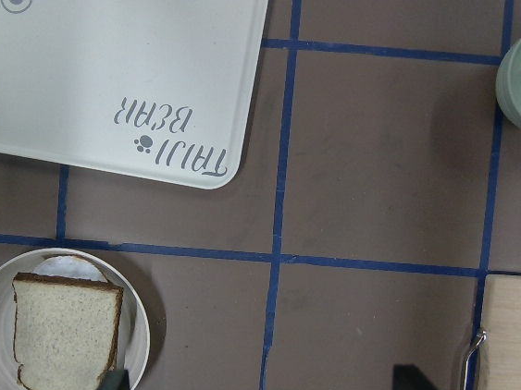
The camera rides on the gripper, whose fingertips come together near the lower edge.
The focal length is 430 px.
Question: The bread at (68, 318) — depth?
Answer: 18 in

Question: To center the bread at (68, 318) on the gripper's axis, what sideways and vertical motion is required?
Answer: Left: 7 in, then down: 3 in

